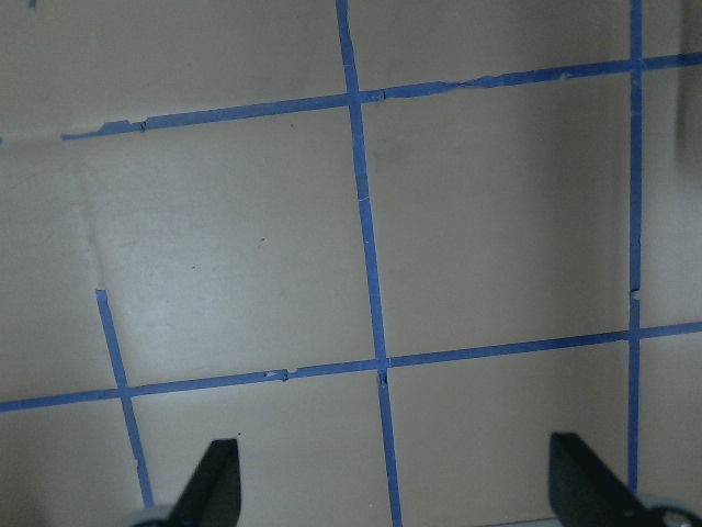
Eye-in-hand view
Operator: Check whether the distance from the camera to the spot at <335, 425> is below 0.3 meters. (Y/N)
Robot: N
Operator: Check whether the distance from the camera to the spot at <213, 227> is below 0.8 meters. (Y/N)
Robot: Y
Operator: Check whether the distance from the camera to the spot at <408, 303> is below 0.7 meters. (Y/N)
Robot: Y
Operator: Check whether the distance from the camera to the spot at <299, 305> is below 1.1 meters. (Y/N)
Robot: Y
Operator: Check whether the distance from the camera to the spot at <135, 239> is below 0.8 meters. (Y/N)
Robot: Y
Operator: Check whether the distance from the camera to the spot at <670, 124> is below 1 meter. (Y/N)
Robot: Y
